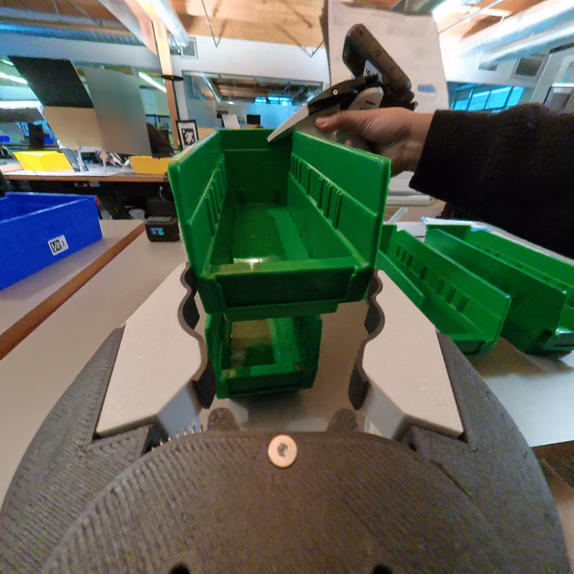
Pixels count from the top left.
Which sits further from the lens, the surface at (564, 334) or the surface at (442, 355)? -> The surface at (564, 334)
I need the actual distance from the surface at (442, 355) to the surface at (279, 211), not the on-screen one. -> About 11.9 inches
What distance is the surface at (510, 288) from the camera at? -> About 13.6 inches
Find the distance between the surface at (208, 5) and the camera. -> About 182.9 inches
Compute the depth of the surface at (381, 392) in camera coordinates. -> About 2.6 inches
